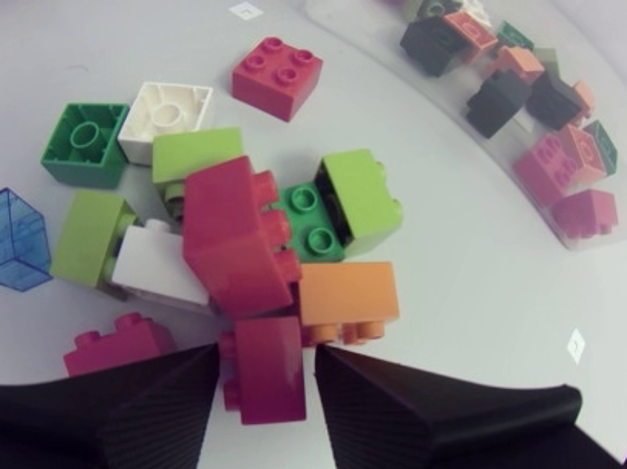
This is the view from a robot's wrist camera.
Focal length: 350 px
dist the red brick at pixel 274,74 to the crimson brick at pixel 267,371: 12.2 cm
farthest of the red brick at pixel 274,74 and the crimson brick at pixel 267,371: The red brick
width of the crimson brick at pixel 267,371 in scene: 1.8 cm
